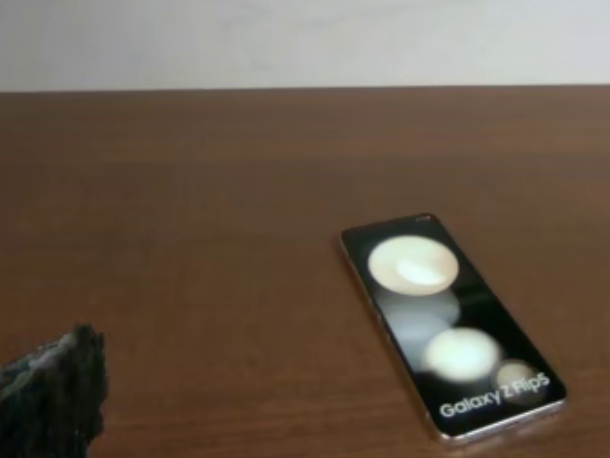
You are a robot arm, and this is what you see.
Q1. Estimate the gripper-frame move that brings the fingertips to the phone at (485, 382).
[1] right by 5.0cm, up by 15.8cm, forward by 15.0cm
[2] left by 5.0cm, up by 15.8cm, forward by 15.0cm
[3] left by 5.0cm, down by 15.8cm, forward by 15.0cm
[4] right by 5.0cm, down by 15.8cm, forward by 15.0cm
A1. [4]

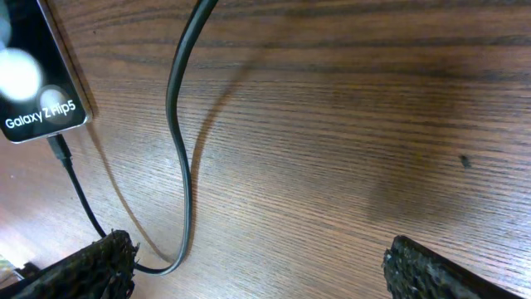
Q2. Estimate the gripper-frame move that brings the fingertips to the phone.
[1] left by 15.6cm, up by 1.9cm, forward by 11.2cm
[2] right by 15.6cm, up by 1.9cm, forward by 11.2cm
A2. [1]

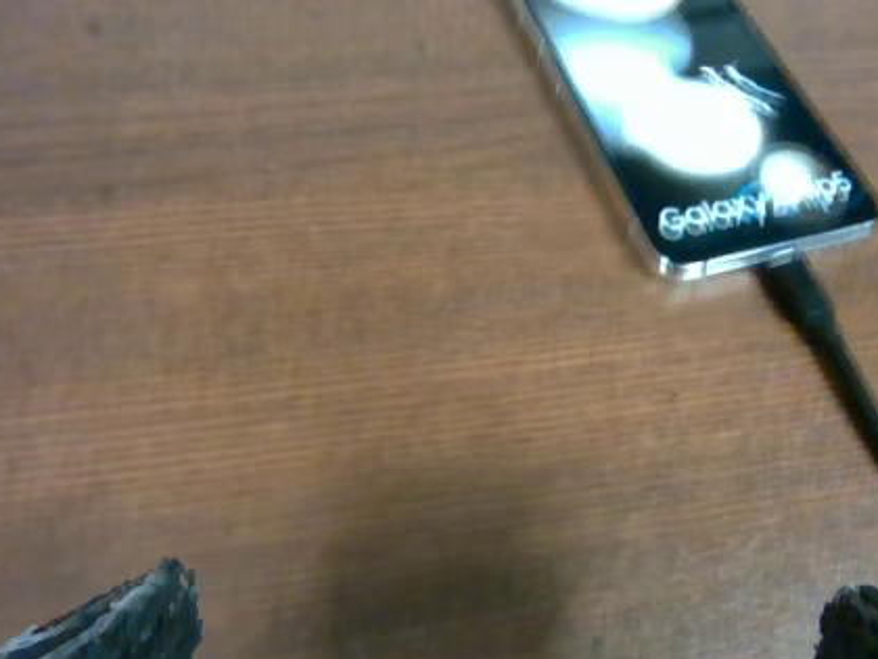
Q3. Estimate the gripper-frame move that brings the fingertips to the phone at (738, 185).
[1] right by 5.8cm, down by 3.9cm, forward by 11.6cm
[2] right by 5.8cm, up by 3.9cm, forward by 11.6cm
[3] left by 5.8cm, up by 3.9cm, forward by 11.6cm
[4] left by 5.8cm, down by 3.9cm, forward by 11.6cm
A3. [2]

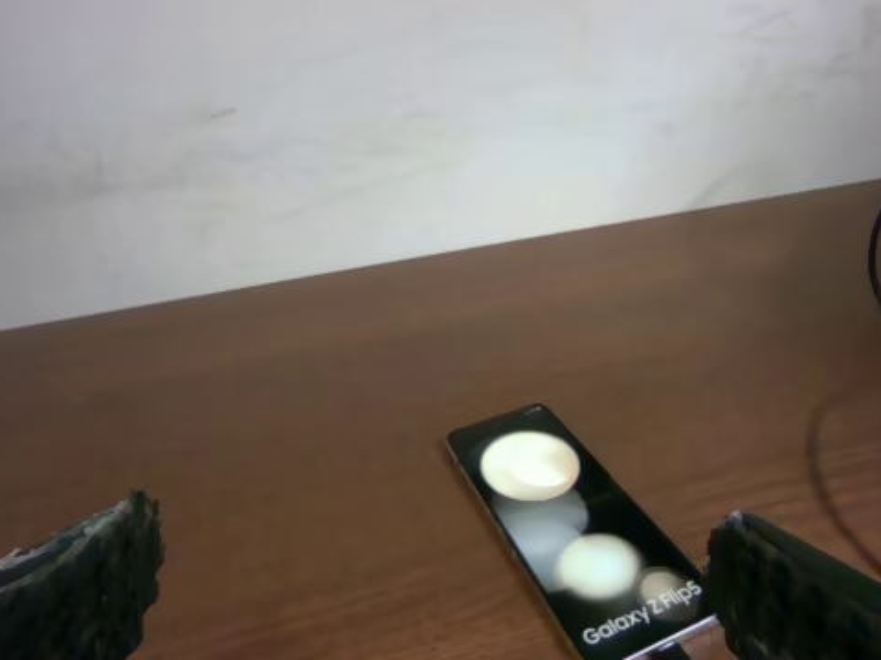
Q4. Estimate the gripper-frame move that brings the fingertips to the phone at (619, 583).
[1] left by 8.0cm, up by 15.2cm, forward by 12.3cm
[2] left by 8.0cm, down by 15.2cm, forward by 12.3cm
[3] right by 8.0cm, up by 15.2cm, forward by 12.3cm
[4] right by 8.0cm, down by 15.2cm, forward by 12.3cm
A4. [4]

